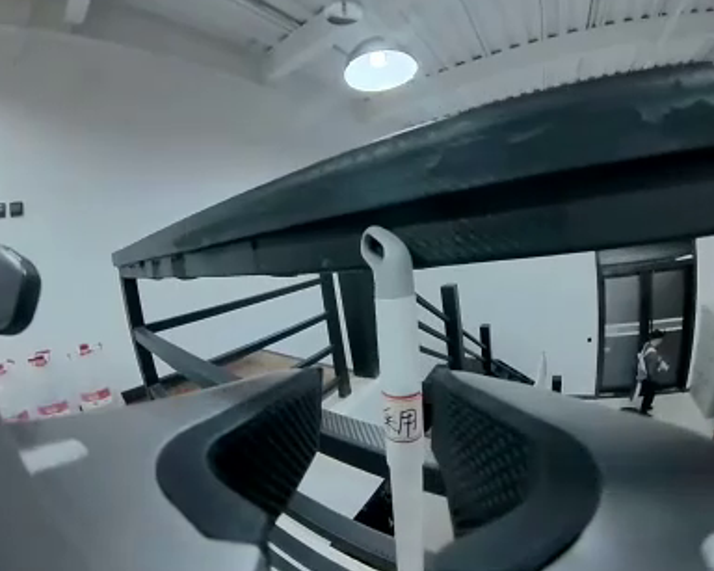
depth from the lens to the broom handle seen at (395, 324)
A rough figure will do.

12 cm

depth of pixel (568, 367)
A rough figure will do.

438 cm

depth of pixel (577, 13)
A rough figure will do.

160 cm

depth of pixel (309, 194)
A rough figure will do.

17 cm

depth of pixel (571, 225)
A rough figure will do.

10 cm

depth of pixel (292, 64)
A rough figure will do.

215 cm

